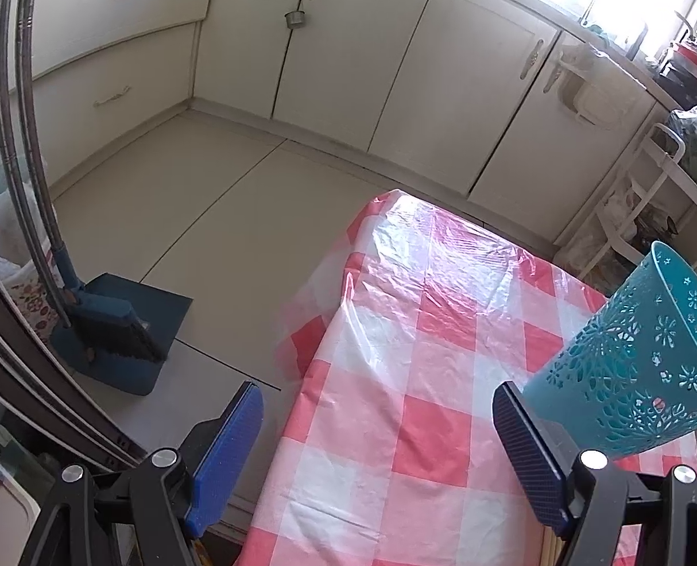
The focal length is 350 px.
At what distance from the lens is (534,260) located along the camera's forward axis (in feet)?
1.229

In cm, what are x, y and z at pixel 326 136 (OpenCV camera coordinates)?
(-7.9, -49.9, 113.7)

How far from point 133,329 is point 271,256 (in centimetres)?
46.6

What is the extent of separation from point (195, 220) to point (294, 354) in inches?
24.83

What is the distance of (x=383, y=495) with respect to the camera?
0.179 meters

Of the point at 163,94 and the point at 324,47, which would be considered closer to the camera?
the point at 324,47

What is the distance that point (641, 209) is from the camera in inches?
27.09

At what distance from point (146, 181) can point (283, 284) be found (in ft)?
1.814

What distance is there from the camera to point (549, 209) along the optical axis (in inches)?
40.70

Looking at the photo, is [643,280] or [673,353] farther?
[643,280]

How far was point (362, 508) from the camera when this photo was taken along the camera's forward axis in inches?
6.73

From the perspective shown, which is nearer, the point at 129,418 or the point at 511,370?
the point at 511,370

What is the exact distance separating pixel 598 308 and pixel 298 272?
64.4 cm

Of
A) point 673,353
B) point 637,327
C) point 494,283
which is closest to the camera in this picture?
point 673,353

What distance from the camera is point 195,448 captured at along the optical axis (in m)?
0.078

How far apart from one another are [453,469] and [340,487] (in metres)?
0.077

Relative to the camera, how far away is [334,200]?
1045 millimetres

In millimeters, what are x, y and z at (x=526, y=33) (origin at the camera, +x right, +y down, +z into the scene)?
(467, -692, 693)

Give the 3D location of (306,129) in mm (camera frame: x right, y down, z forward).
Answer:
(-152, -530, 1138)

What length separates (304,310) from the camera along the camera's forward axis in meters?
0.374

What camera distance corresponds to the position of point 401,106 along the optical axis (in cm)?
98.3

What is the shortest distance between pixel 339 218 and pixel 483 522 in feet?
2.935

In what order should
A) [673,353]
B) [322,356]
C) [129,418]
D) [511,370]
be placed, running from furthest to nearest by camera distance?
1. [129,418]
2. [511,370]
3. [322,356]
4. [673,353]
